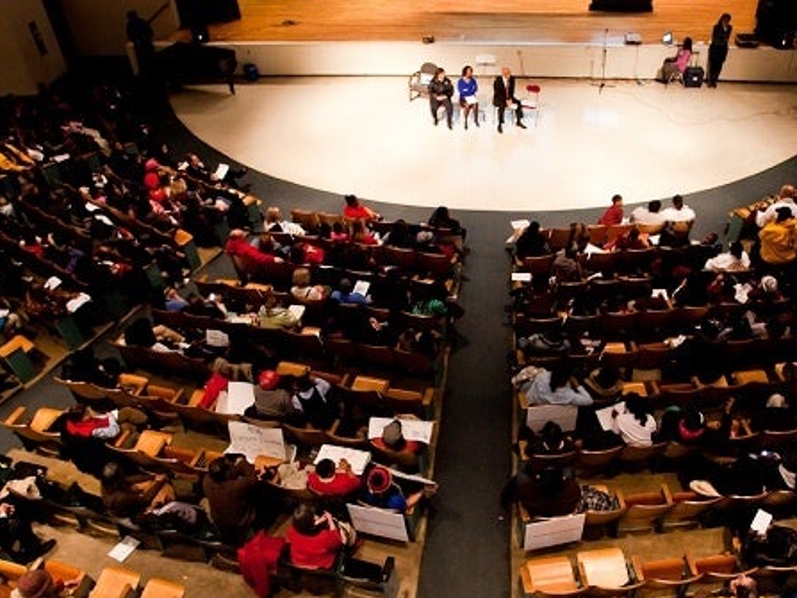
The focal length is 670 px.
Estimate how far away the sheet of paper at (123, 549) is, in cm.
614.8
